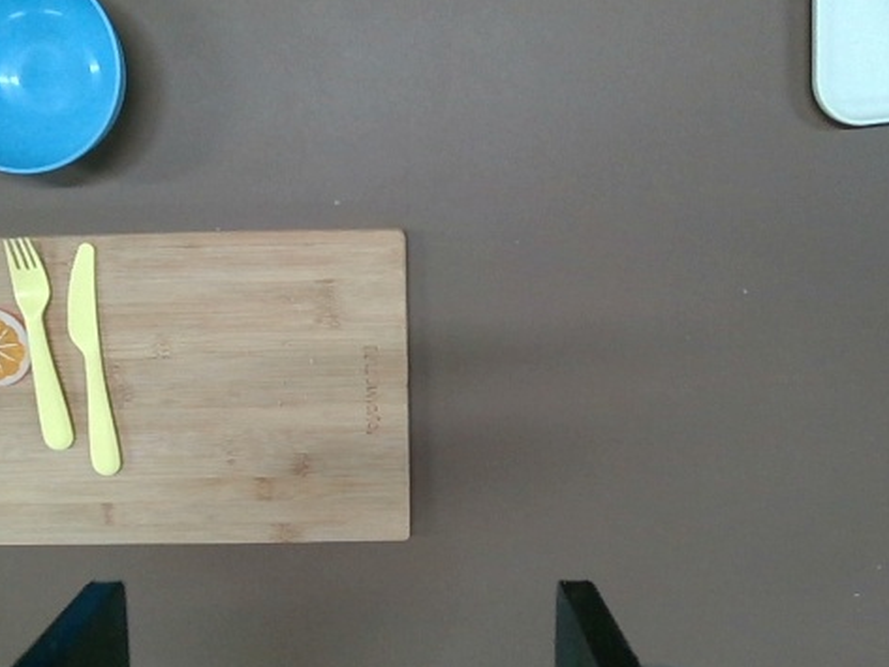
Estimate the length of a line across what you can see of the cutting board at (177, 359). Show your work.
Physical span ≈ 23.8 cm
Opposite edges: (175, 233), (180, 543)
Span in the image = √((180 - 175)² + (543 - 233)²) = 310 px
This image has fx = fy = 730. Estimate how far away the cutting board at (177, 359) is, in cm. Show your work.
Distance from the camera = focal length · physical span / span in the image = 730 · 23.8 / 310 = 56.0 cm
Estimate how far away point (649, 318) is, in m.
0.540
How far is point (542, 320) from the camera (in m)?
0.540
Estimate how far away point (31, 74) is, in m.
0.495
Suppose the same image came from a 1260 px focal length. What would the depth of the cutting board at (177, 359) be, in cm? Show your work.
Distance from the camera = focal length · physical span / span in the image = 1260 · 23.8 / 310 = 96.7 cm
